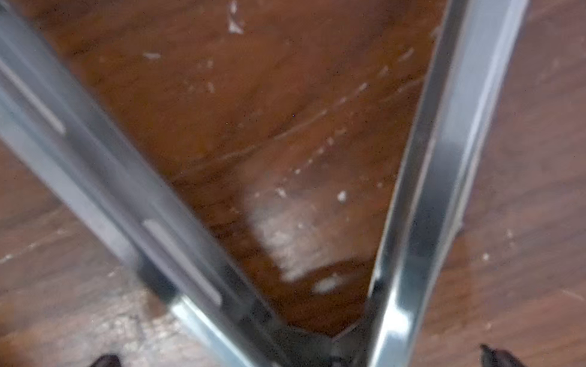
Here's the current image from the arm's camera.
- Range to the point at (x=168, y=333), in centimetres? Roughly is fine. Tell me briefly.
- Around 12 cm.
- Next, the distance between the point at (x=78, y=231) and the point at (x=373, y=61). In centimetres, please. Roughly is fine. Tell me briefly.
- About 8 cm, straight-line.
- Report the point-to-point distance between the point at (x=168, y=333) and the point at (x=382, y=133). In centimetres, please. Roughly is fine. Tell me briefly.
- About 8 cm, straight-line.
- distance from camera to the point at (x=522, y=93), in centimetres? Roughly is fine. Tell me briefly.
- 10 cm from the camera.
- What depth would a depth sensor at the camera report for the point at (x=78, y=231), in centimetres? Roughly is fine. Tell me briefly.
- Looks like 11 cm.
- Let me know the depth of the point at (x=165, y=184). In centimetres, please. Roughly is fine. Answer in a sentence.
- I'd estimate 10 cm.
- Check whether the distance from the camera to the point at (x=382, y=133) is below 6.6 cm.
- no
